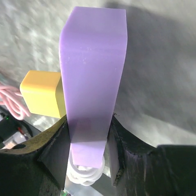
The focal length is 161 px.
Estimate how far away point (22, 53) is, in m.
0.23
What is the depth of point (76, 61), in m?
0.07
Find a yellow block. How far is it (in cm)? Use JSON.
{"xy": [42, 98], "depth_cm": 13.5}
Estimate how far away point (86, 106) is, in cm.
9.8
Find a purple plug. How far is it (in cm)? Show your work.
Location: (92, 78)
Edge pixels: (63, 86), (118, 89)
Span in pixels = sqrt((118 - 63)**2 + (89 - 86)**2) = 55 px
Real span ~ 2.9 cm
Distance = focal length * real span / span in pixels = 161 * 2.9 / 55 = 8.5 cm
